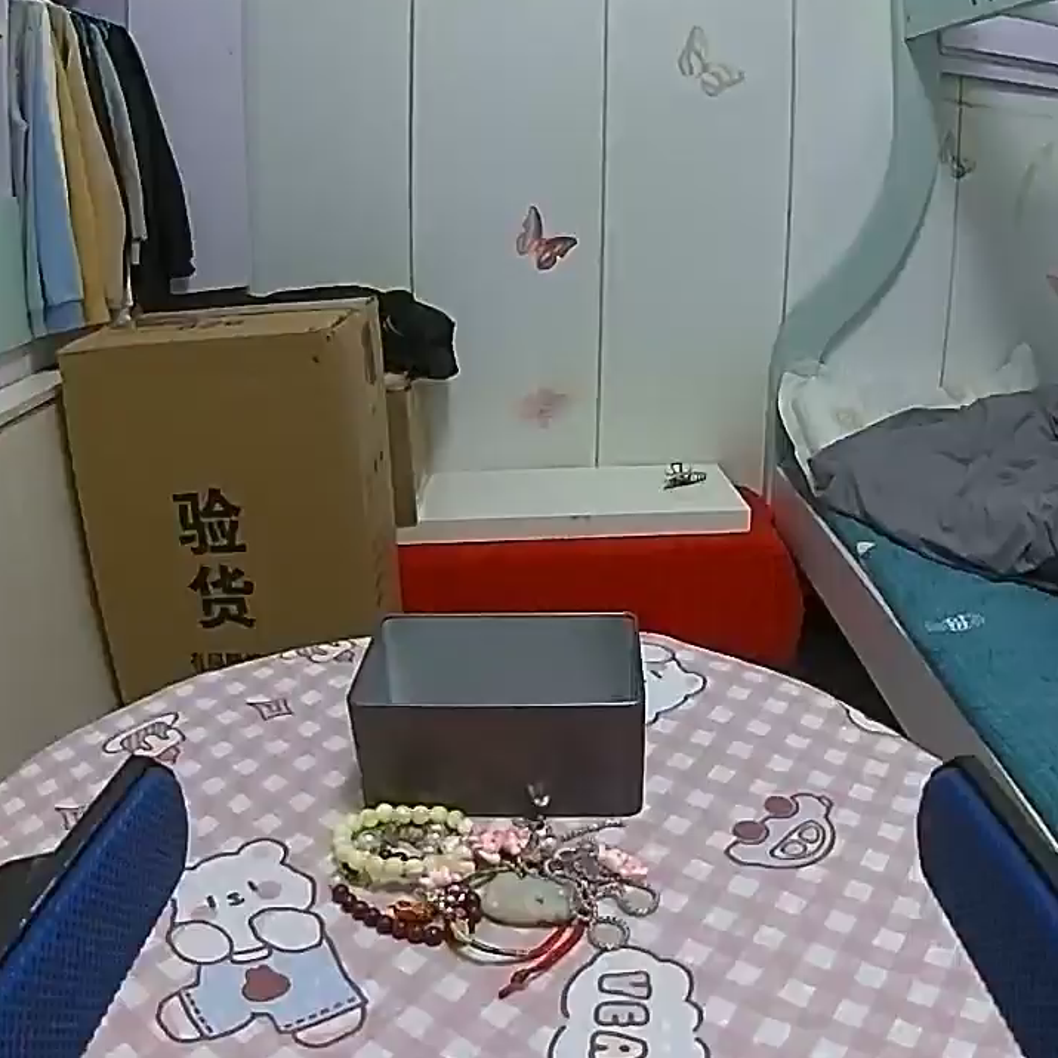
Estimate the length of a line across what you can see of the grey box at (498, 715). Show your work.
True size ≈ 14.0 cm
Opposite edges: (349, 715), (644, 715)
Size in the image = 644 - 349 = 295 px
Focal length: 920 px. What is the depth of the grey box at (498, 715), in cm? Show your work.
Depth = focal length · true size / size in the image = 920 · 14.0 / 295 = 43.7 cm
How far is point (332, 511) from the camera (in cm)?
127.4
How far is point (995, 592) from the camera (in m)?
1.25
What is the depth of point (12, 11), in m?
1.12
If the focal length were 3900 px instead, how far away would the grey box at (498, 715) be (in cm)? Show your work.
Depth = focal length · true size / size in the image = 3900 · 14.0 / 295 = 185.1 cm
